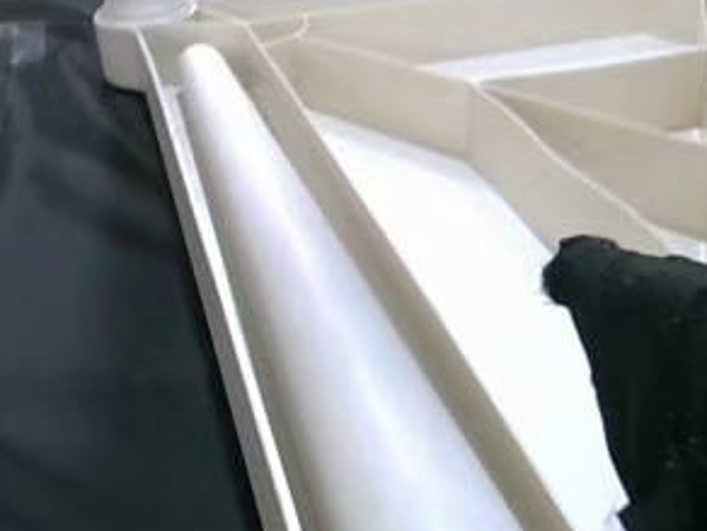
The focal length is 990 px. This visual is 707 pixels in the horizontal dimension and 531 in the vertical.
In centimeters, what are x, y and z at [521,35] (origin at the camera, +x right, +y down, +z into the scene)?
(8.9, -12.2, 53.8)

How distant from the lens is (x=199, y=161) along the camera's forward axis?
37.5 cm

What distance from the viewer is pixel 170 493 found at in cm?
26.6

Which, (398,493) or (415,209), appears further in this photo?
(415,209)

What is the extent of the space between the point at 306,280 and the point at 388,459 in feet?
0.244

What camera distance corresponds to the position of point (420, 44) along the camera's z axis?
528mm

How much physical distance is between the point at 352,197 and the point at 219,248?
1.81 inches

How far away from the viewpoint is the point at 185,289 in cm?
34.7

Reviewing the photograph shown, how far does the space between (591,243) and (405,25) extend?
0.435m

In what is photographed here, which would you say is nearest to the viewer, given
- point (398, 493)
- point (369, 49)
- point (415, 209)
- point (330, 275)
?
point (398, 493)

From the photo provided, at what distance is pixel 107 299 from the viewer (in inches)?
13.57

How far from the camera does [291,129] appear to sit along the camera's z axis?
39.5cm

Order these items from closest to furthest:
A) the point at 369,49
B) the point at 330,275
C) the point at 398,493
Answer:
1. the point at 398,493
2. the point at 330,275
3. the point at 369,49

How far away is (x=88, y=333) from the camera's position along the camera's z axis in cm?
32.7

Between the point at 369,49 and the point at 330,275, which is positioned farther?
the point at 369,49

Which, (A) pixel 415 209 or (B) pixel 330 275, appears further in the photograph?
(A) pixel 415 209

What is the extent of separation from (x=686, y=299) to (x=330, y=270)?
197 millimetres

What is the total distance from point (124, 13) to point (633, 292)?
18.17 inches

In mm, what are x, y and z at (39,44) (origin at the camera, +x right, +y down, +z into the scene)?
(-193, -135, 587)

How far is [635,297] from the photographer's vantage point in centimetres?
9.7

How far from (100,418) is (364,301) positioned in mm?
86

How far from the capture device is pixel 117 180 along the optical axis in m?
0.425

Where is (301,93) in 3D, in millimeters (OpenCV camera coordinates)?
(-25, -83, 482)
